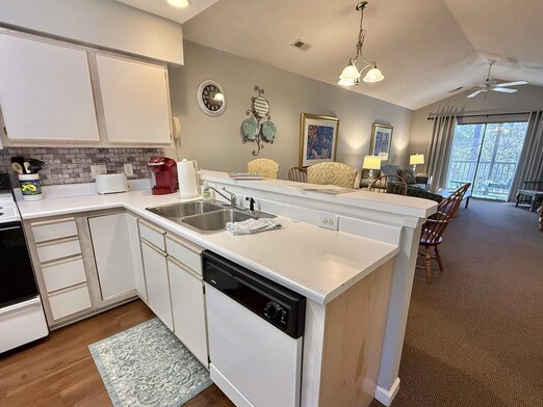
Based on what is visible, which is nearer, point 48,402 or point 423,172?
point 48,402

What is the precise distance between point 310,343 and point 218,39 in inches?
129

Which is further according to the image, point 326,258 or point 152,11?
point 152,11

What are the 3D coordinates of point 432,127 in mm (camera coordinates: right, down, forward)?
(4748, -2226, 7784)

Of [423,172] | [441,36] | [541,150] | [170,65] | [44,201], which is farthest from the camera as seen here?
[423,172]

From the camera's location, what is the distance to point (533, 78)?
5.39 meters

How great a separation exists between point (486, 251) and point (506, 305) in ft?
4.98

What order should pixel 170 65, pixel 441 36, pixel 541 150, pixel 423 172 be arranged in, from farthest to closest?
pixel 423 172, pixel 541 150, pixel 441 36, pixel 170 65

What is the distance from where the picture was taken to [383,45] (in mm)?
3784

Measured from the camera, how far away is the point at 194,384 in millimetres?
1502

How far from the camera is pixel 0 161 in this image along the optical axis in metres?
2.02

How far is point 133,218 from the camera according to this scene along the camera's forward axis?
203 cm

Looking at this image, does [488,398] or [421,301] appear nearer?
[488,398]

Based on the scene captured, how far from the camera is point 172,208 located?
6.66 feet

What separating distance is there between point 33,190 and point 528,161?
914cm

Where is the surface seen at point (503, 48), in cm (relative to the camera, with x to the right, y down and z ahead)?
(356, -236, 410)

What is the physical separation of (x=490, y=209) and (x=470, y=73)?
305cm

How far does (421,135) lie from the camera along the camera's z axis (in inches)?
317

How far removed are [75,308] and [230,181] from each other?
5.07ft

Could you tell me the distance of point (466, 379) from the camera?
1.55 metres

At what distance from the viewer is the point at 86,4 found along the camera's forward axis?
6.49ft

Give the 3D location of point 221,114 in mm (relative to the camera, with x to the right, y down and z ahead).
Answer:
(-640, -1121, 3399)

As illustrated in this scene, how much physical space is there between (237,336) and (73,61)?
2267mm
